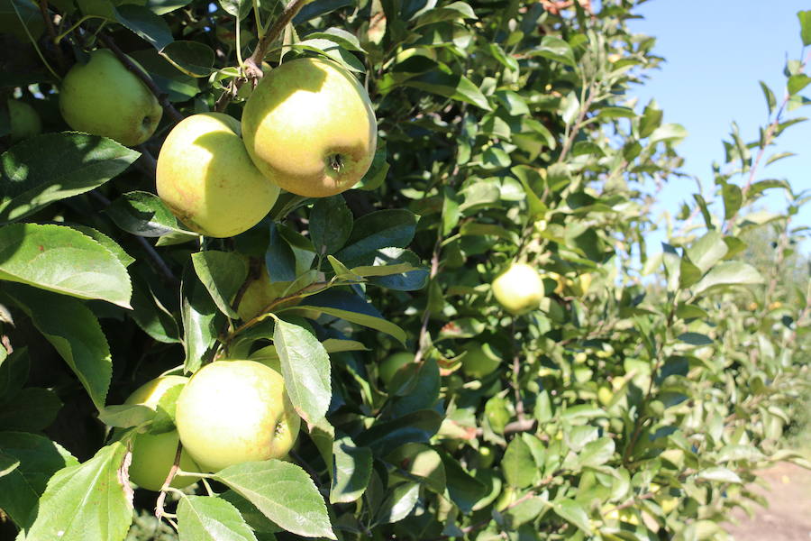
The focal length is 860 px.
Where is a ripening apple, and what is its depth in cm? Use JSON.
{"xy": [311, 128], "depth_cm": 42.5}
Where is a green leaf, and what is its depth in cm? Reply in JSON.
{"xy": [350, 311], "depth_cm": 53.8}
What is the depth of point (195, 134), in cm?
45.4
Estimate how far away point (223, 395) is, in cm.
46.7
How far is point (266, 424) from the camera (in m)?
0.473
